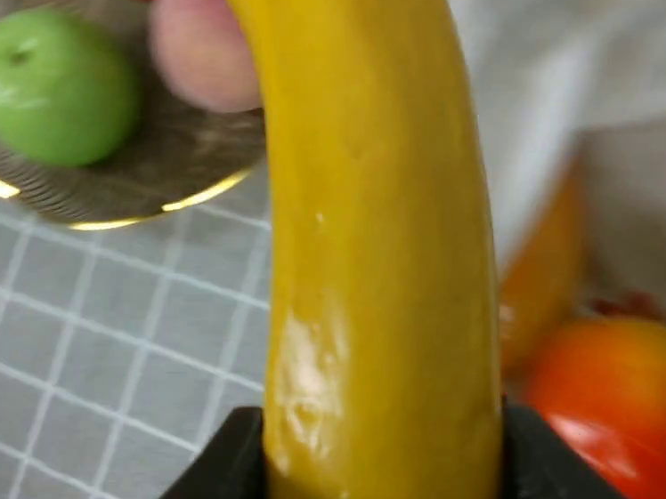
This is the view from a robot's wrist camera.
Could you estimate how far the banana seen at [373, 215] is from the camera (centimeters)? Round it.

Approx. 10 cm.

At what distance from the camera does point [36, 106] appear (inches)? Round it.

Approx. 13 in.

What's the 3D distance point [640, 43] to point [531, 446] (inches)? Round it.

Approx. 10 in.

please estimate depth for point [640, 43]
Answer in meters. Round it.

Approx. 0.31 m.

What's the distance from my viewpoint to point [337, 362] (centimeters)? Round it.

Approx. 9 cm.

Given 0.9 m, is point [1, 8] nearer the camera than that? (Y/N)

Y.

